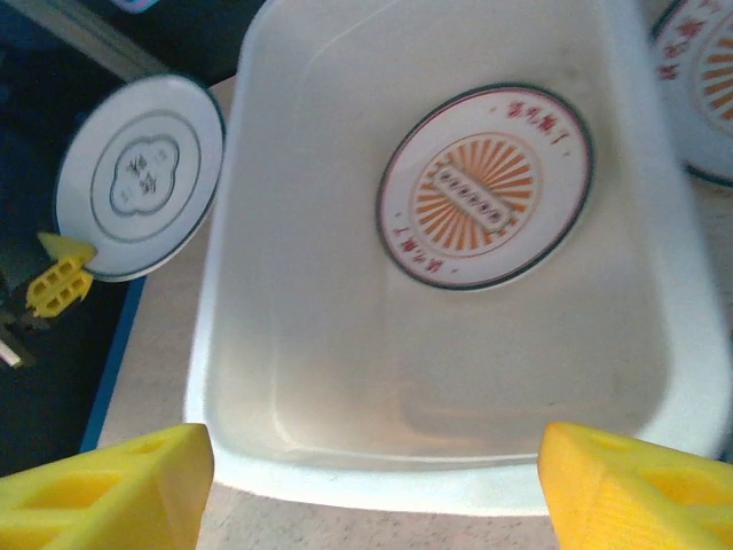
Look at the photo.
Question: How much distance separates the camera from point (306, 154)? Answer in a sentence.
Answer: Point (306, 154) sits 342 mm from the camera.

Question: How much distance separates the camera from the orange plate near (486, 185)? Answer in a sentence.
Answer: The orange plate near (486, 185) sits 365 mm from the camera.

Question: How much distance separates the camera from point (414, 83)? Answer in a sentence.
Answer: Point (414, 83) sits 386 mm from the camera.

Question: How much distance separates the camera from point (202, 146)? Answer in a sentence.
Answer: Point (202, 146) sits 349 mm from the camera.

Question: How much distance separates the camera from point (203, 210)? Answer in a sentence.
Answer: Point (203, 210) sits 336 mm from the camera.

